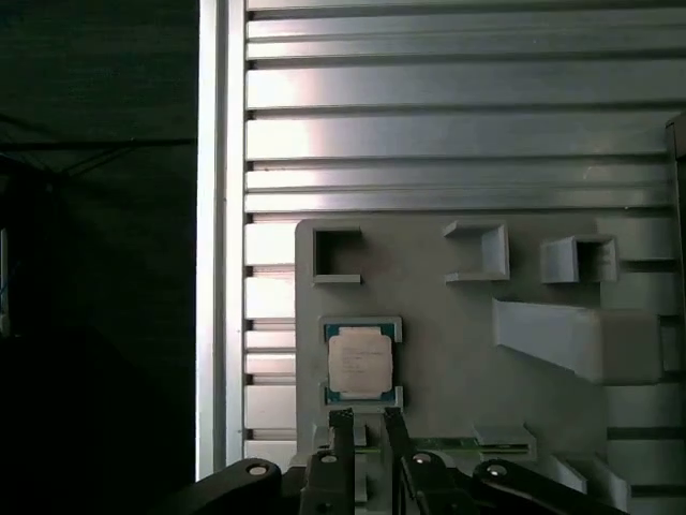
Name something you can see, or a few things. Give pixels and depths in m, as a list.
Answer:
- grey fixture plate (450, 291): 0.305 m
- cpu (359, 362): 0.289 m

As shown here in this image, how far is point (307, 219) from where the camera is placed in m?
0.312

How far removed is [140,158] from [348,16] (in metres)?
1.052

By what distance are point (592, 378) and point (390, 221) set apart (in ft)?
0.572

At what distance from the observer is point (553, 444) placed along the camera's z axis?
296 millimetres

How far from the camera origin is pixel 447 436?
0.979ft

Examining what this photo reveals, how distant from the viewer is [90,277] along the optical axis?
46.69 inches

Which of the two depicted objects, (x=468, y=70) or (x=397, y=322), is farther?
(x=468, y=70)

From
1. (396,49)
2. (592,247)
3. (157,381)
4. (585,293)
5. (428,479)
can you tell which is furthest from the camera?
(157,381)

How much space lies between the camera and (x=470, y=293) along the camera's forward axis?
0.304 meters

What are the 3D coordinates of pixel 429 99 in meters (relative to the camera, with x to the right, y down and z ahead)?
(0.067, -0.123, 0.320)

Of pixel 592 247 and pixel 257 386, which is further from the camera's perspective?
pixel 257 386

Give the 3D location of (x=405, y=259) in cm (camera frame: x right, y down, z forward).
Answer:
(4.7, -0.2, 30.8)

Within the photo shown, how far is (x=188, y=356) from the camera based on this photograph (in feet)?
3.828

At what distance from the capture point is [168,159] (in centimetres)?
120.1

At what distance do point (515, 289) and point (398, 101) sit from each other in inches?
6.43

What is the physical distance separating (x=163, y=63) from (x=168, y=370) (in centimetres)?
87.9

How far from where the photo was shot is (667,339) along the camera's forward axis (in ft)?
0.991
